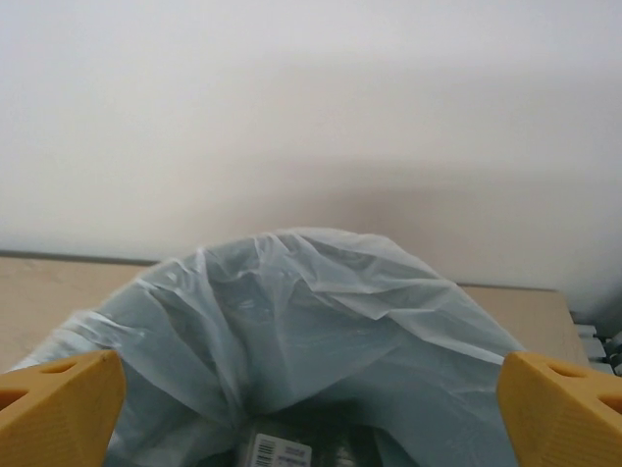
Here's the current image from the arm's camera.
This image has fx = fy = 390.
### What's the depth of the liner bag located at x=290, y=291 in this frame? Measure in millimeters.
215 millimeters

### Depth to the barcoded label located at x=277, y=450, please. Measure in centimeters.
31.2 centimeters

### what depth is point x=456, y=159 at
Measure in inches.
14.6 inches

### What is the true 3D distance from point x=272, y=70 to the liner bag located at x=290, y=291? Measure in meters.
0.203 meters

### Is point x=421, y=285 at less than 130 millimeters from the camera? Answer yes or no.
no

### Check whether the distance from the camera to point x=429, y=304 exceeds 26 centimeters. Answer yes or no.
no

